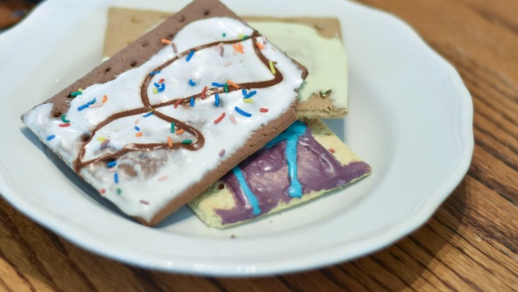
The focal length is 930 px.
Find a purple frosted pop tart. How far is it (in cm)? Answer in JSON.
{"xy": [281, 176], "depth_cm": 40.3}
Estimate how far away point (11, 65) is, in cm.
43.1
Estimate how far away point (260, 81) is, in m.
0.42
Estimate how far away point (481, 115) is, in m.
0.47
